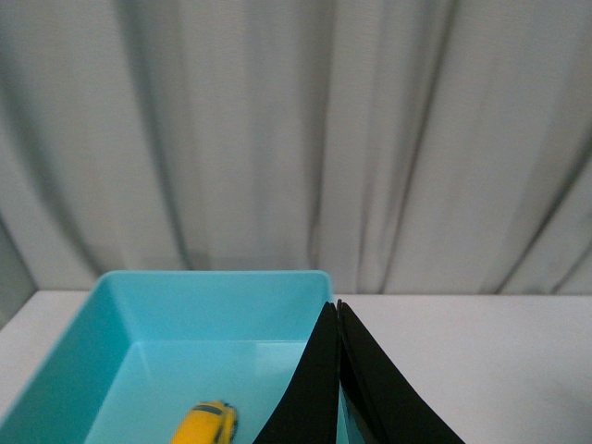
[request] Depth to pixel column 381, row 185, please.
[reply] 41.7 centimeters.
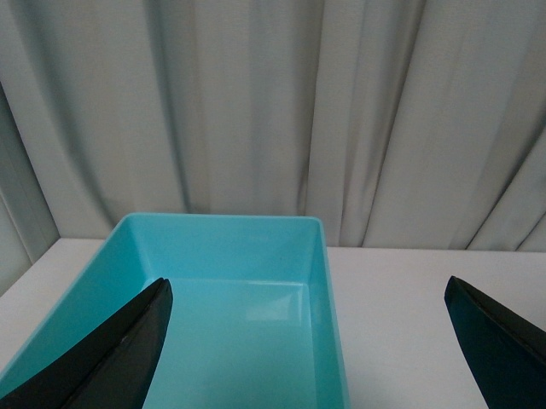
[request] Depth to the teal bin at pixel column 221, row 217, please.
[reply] 40.8 centimeters.
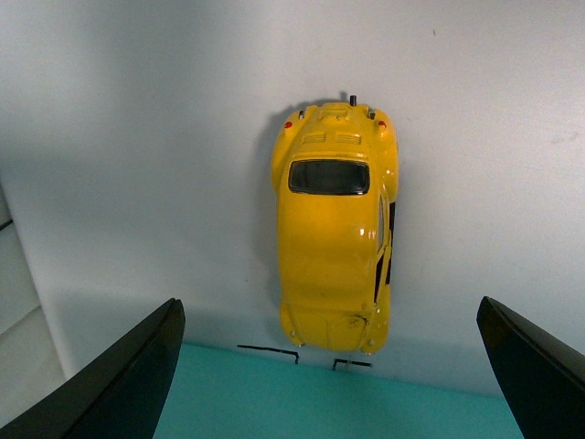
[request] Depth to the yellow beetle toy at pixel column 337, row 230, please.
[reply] 11.1 centimeters.
